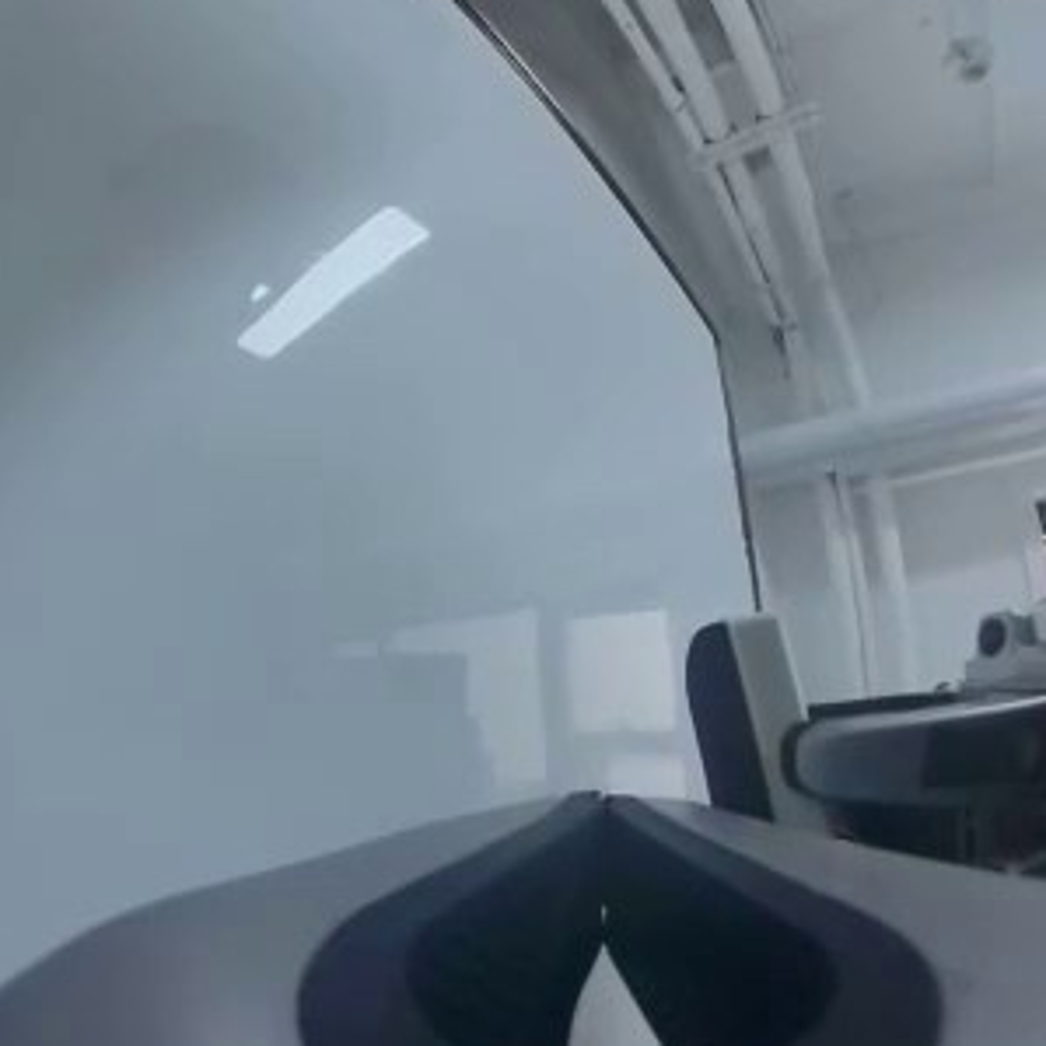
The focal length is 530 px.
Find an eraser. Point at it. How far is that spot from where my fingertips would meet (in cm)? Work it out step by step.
Where the fingertips would meet: pixel (640, 778), depth ≈ 11.0 cm
Eraser: pixel (739, 718), depth ≈ 16.6 cm
Forward = object depth − fingertip depth = 16.6 − 11.0 = 5.6 cm
Right of the fingertips ≈ 3.7 cm
Down from the fingertips ≈ 0.7 cm
Straight-line distance = √(forward² + right² + down²) = √(5.6² + 3.7² + 0.7²) = 6.7 cm
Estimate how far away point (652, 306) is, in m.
0.512
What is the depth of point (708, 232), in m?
2.213
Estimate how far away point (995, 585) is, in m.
1.864
